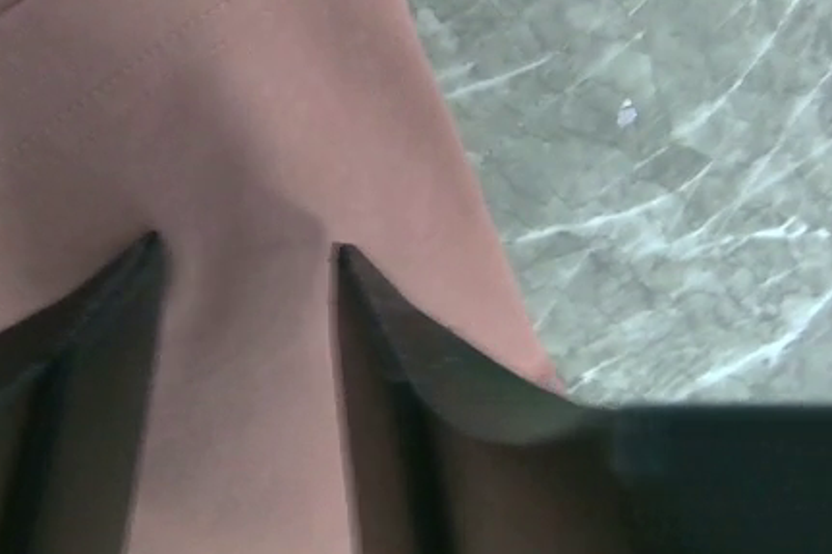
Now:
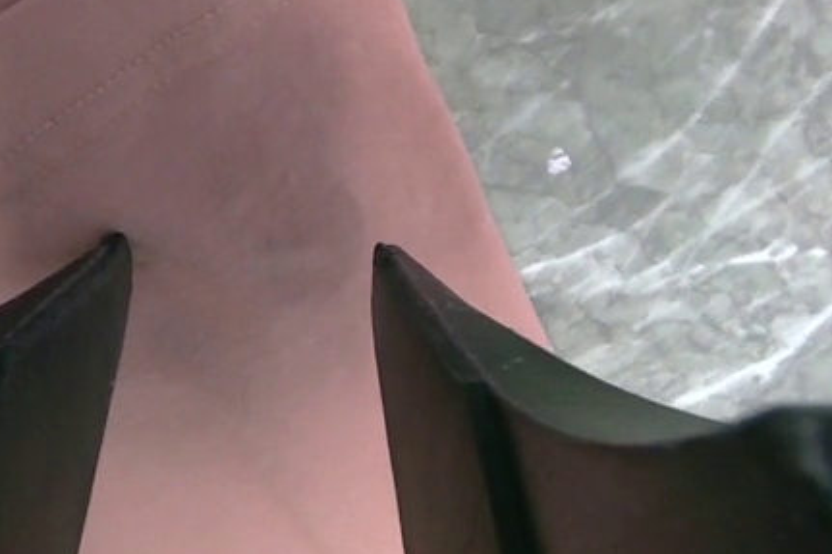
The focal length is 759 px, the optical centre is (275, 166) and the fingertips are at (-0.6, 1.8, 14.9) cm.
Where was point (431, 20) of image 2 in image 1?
out of view
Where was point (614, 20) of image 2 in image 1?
out of view
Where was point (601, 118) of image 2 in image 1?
[664, 74]
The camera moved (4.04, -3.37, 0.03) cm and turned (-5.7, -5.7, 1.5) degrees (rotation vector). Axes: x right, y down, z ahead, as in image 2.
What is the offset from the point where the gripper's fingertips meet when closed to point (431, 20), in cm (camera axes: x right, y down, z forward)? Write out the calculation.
Match in image 1: out of view, so can't triangulate
Depth: about 15.1 cm
Right of the camera = (x - centre x) * depth / focal length = (431 - 275) * 15.1 / 759 = 3.1 cm
Down from the camera = (y - centre y) * depth / focal length = (20 - 166) * 15.1 / 759 = -2.9 cm
Offset = (right, down, depth) - fingertips = (3.1, -2.9, 15.1) - (-0.6, 1.8, 14.9) = (3.7, -4.7, 0.2) cm
Would the fingertips close on that exact spot? no
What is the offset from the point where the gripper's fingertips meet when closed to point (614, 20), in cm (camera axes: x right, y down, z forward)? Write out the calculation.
Match in image 1: out of view, so can't triangulate
Depth: about 16.7 cm
Right of the camera = (x - centre x) * depth / focal length = (614 - 275) * 16.7 / 759 = 7.5 cm
Down from the camera = (y - centre y) * depth / focal length = (20 - 166) * 16.7 / 759 = -3.2 cm
Offset = (right, down, depth) - fingertips = (7.5, -3.2, 16.7) - (-0.6, 1.8, 14.9) = (8.1, -5.0, 1.8) cm
Would the fingertips close on that exact spot? no
